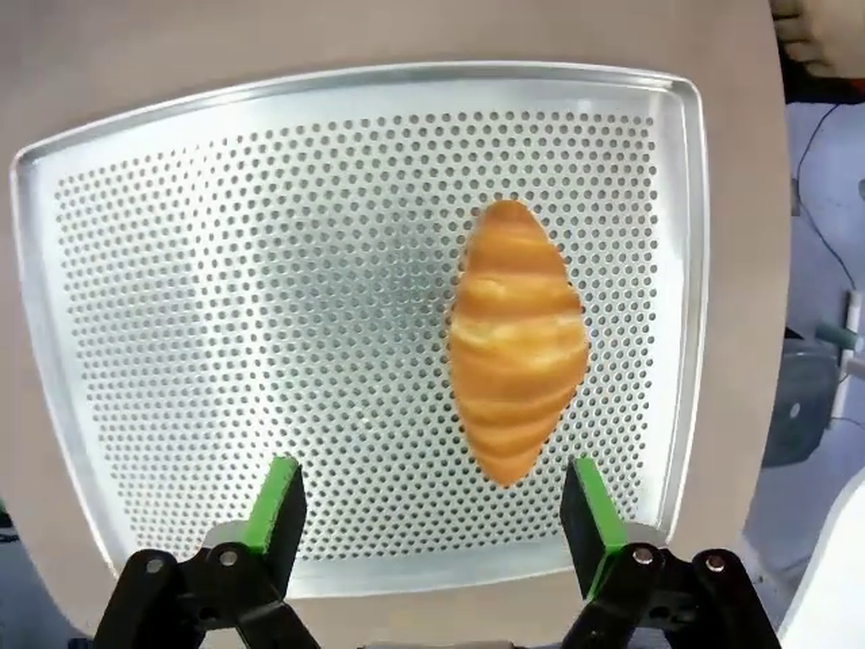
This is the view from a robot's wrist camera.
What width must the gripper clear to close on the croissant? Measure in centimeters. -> 6.8cm
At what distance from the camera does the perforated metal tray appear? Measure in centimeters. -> 24.0cm
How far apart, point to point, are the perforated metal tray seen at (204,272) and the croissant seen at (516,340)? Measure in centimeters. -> 16.5cm
